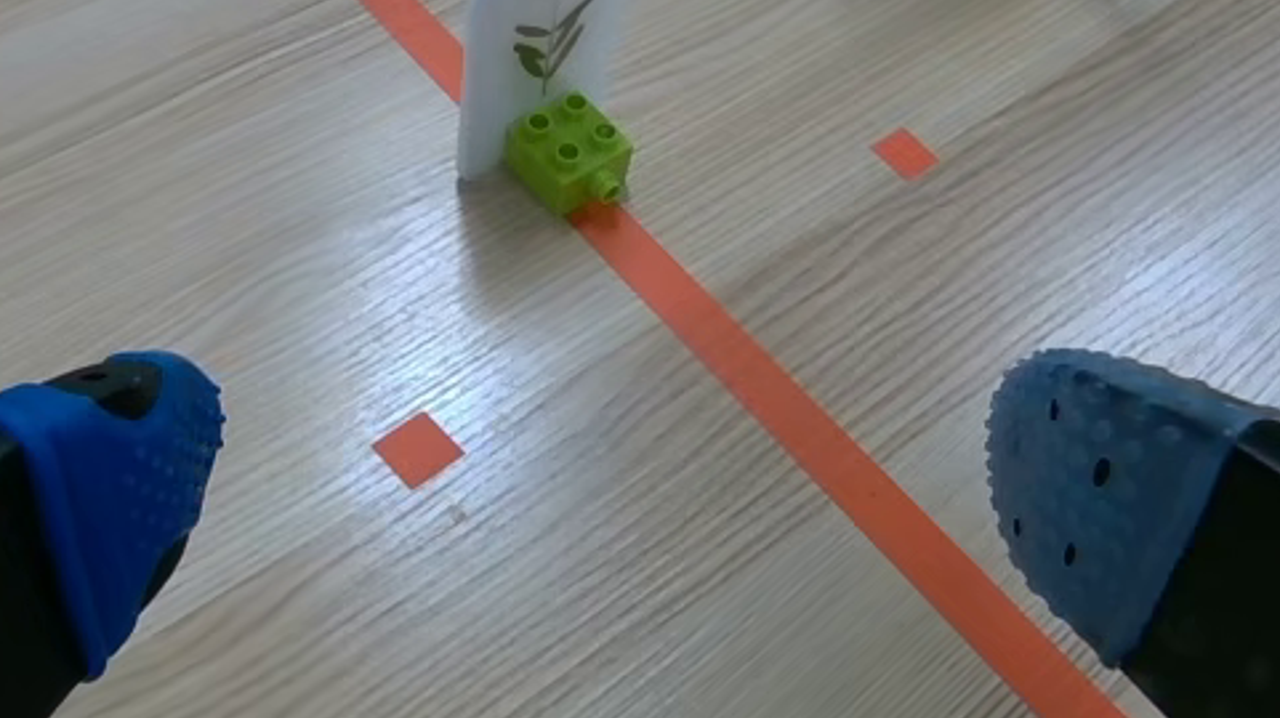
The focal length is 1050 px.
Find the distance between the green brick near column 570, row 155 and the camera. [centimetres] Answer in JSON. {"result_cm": 35.4}
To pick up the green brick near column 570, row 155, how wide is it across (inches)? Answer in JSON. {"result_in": 1.7}
